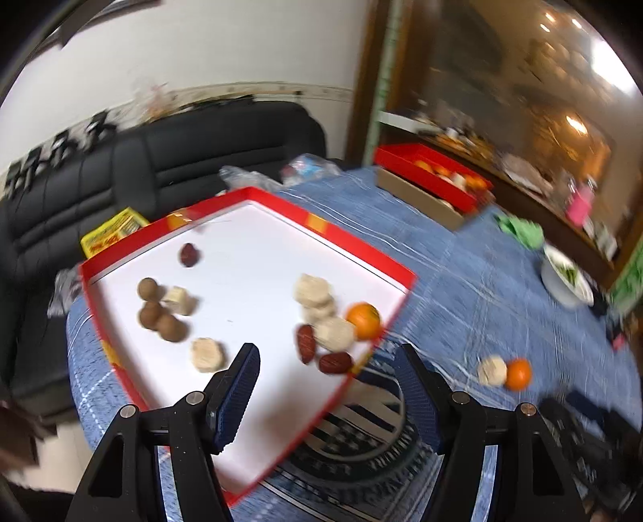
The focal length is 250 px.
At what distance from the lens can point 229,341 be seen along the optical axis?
0.187 m

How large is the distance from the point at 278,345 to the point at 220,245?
0.145 meters

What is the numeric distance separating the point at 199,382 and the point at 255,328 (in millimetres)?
66

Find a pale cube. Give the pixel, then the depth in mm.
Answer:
(179, 299), 176 mm

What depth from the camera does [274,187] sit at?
83.9cm

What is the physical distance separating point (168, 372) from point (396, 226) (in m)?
0.356

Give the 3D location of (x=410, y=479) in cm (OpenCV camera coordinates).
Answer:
(6.3, 14.1, 13.0)

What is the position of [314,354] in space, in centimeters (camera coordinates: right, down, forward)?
(-0.6, 5.4, 18.6)

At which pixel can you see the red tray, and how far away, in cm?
(396, 265), 26.0 cm

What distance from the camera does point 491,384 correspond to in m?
0.180

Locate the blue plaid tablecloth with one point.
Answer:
[462,281]

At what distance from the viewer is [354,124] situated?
3.906ft

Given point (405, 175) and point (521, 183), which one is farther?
point (521, 183)

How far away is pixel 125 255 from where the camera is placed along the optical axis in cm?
21.2

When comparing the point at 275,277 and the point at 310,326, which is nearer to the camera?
the point at 310,326

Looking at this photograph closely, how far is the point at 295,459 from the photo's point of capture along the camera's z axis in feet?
0.450

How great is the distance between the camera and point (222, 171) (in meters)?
0.785

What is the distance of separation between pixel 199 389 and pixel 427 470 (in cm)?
18.1

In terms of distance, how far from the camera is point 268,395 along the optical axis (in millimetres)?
163

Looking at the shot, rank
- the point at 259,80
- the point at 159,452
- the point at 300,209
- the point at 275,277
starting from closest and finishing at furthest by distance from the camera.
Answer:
1. the point at 159,452
2. the point at 275,277
3. the point at 300,209
4. the point at 259,80
